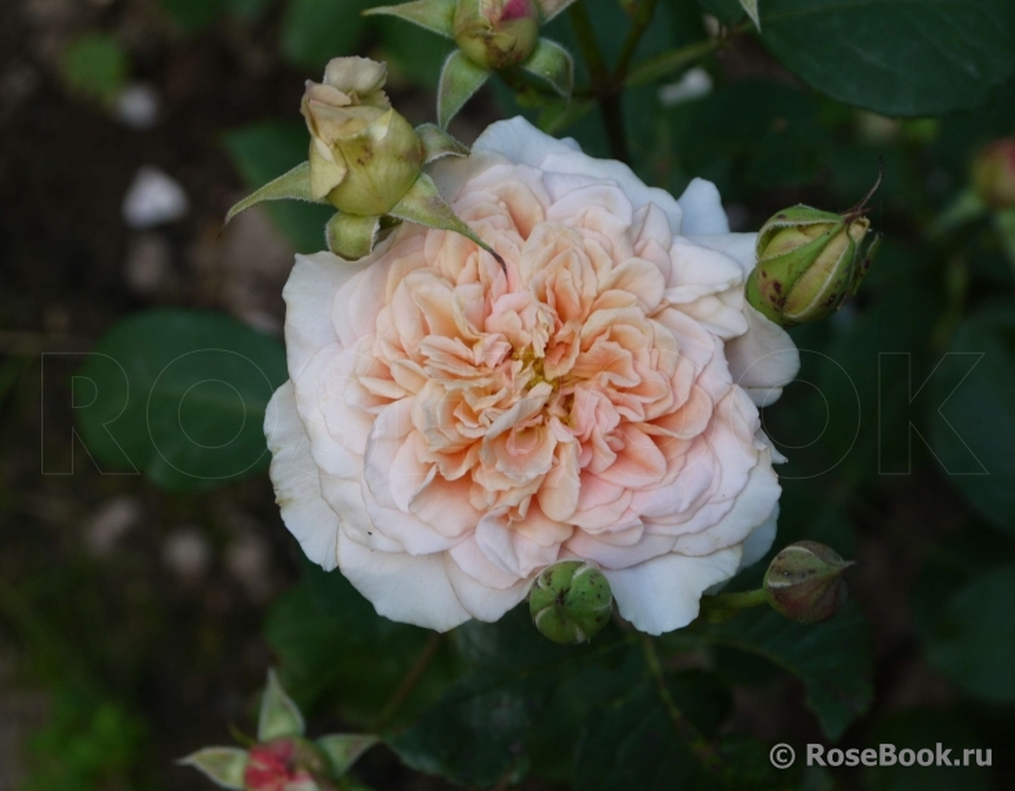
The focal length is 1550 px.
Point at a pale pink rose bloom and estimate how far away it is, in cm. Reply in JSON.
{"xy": [531, 393], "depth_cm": 25.7}
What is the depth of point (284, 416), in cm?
26.8
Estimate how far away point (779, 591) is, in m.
0.27
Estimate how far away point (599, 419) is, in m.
0.26
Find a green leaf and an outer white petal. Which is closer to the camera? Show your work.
Green leaf: pixel (515, 700), depth ≈ 31.9 cm
Outer white petal: pixel (570, 163), depth ≈ 26.5 cm
Depths: 26.5 < 31.9
Answer: outer white petal
